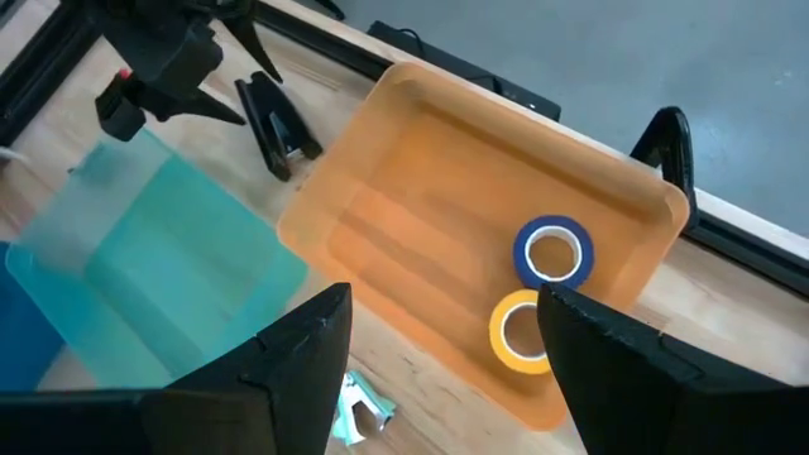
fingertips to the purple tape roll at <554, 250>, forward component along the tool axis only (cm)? 21.9 cm ahead.
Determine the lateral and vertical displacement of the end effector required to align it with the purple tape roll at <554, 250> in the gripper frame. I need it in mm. Move the gripper 108 mm to the right and 83 mm down.
